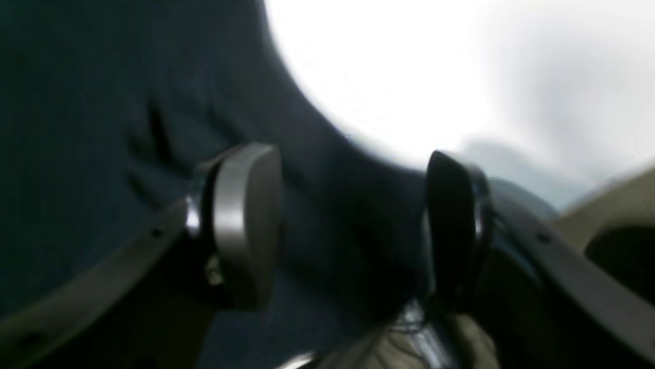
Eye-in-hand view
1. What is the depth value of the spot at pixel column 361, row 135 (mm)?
164 millimetres, roughly.
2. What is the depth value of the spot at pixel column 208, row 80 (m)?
0.174 metres.
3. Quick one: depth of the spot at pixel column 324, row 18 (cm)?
It's roughly 16.7 centimetres from the lens.
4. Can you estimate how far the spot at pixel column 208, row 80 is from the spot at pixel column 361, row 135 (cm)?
Roughly 7.3 centimetres.
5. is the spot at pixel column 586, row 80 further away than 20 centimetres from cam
no
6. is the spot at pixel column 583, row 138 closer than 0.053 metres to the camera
no
